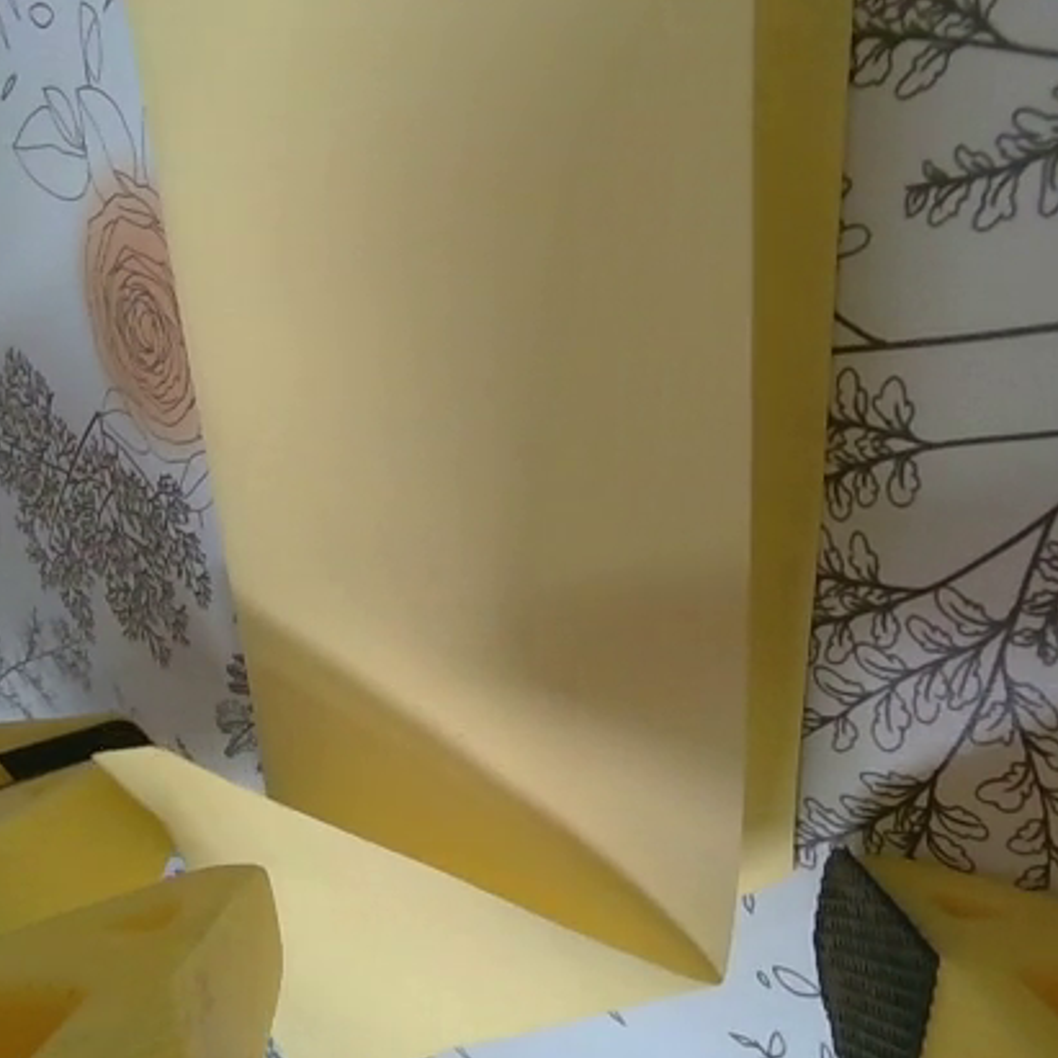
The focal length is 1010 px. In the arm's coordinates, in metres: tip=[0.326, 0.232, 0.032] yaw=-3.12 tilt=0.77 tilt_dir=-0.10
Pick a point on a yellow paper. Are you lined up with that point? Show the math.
Yellow paper: at (492, 279)
Where the gripper would land if it went straight down: (635, 844)
Gap right in the image ≈ -0.018 m
Gap up in the image ≈ 0.054 m
Image right, in the arm's axes = (cos(yaw), sin(yaw)) = (cos(-3.12), sin(-3.12)) = (-1.000, -0.022)
Image up, in the arm's axes = (-sin(yaw), cos(yaw)) = (0.022, -1.000)
Move = gap right * image right + gap up * image up = -0.018 * (-1.000, -0.022) + 0.054 * (0.022, -1.000) = (0.019, -0.054) m
Target = tip + move = (0.326, 0.232) + (0.019, -0.054) = (0.345, 0.178) m
Distance to move = sqrt(0.019^2 + (-0.054)^2) = 0.057 m
Lined up (within 0.02 m)? 0.057 >= 0.02, so no
